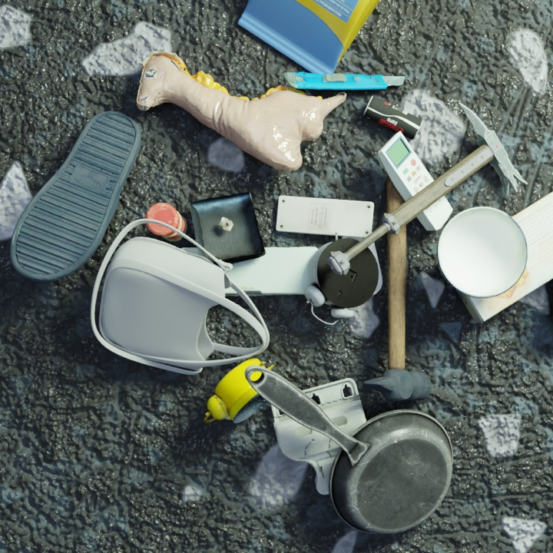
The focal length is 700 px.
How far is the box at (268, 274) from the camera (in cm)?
98.3
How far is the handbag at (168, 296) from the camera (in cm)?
91.7
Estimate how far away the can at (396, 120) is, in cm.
100.1
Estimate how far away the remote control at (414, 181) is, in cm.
98.1
